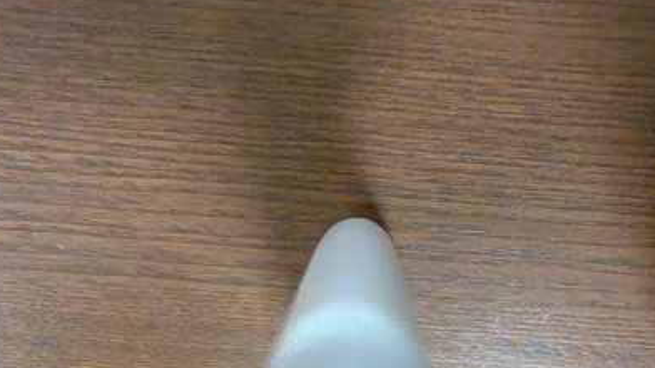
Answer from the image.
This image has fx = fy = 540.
<question>How far from the camera would you say the surface at (289, 76) is?</question>
<answer>Looks like 166 millimeters.</answer>
<question>What distance is the surface at (201, 117) from the camera at?</question>
<answer>Approximately 169 millimeters.</answer>
<question>I'd like the distance from the camera to the surface at (231, 32).</question>
<answer>Approximately 166 millimeters.</answer>
<question>If you stretched a string from the surface at (201, 117) straight to the surface at (139, 54), how long would it be?</question>
<answer>I get 26 millimeters.</answer>
<question>How far is the surface at (139, 54) from where the picture was taken?</question>
<answer>It's about 168 millimeters away.</answer>
<question>How far off is the surface at (557, 146) from whoever took this picture?</question>
<answer>The surface at (557, 146) sits about 163 millimeters away.</answer>
